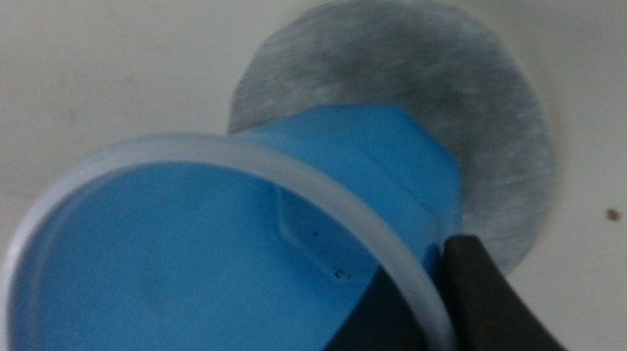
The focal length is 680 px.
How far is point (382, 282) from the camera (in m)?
0.099
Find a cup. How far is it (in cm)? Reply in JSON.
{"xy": [200, 256], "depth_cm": 16.8}
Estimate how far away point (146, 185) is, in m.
0.173
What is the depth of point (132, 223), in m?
0.166
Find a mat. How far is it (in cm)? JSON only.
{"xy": [418, 83], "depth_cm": 17.5}
